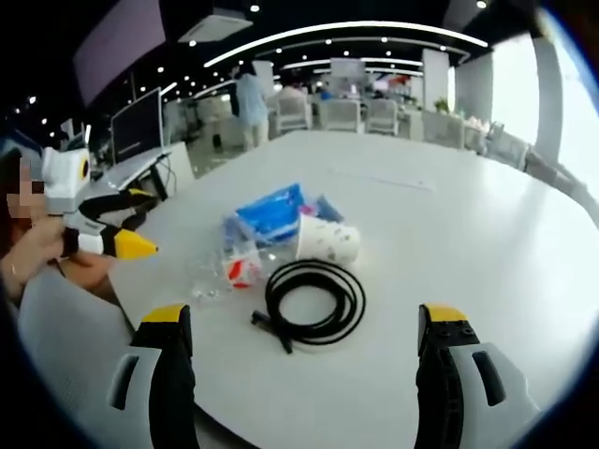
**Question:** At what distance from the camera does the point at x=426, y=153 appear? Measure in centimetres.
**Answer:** About 66.9 centimetres

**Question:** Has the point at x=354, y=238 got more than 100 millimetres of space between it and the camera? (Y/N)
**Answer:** Y

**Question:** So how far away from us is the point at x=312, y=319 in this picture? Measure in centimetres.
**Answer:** About 21.4 centimetres

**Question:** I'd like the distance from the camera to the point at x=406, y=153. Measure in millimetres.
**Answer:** About 664 millimetres

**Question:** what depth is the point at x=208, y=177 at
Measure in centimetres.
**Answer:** About 64.0 centimetres

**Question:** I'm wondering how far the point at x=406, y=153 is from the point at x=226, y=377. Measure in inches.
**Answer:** About 32.4 inches

